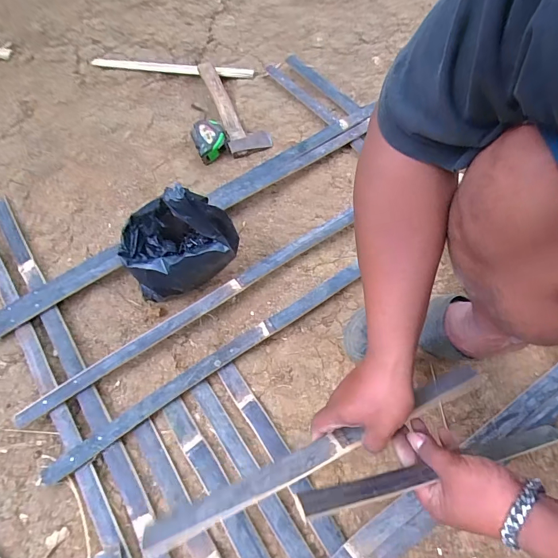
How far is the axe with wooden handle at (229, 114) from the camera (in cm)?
84.2
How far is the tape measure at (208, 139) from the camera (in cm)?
79.1
